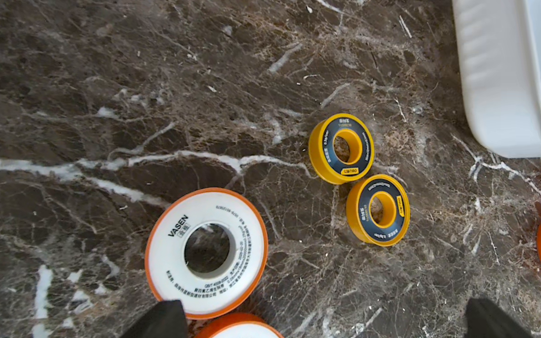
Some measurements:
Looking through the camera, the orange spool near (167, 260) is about 200 millimeters away.
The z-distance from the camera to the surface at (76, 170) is 213 millimeters.
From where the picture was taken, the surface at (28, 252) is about 202 millimeters away.
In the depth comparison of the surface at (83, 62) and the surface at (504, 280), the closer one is the surface at (83, 62).
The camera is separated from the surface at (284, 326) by 237 millimeters.
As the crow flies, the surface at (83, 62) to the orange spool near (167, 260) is 133 millimeters.
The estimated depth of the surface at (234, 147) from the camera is 242 millimeters.
